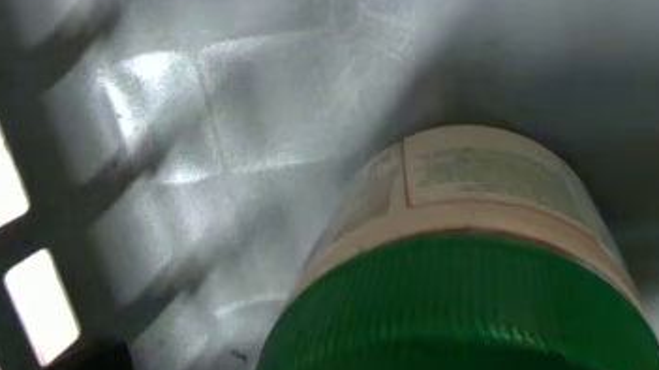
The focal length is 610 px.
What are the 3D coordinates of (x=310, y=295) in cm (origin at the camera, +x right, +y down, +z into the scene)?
(-0.2, 1.5, 8.7)

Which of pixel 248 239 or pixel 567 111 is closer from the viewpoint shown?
pixel 567 111

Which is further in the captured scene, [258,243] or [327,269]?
[258,243]

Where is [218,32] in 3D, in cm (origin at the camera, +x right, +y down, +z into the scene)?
(-2.6, -3.6, 14.9)

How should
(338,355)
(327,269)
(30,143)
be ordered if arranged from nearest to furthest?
1. (338,355)
2. (327,269)
3. (30,143)

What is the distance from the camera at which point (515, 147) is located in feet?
0.422

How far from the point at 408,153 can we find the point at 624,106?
53mm

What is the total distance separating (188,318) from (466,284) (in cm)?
12.2

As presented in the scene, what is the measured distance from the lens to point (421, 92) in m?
0.143

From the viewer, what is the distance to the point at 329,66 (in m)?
0.146

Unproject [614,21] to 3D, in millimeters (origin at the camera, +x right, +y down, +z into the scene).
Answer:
(64, -36, 127)

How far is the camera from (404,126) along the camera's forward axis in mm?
147

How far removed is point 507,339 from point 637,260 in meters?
0.101

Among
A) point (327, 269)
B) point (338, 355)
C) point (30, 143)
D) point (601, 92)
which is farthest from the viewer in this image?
point (30, 143)

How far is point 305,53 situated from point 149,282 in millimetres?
78

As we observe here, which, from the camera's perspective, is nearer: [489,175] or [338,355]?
[338,355]

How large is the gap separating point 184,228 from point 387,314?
0.357 ft

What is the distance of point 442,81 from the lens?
0.141 m

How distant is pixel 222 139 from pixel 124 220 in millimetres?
36

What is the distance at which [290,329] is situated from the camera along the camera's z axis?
3.25 inches

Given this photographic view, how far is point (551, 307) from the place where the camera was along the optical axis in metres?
0.070

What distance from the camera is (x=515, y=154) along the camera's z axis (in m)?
0.124

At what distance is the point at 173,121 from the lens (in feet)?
0.524
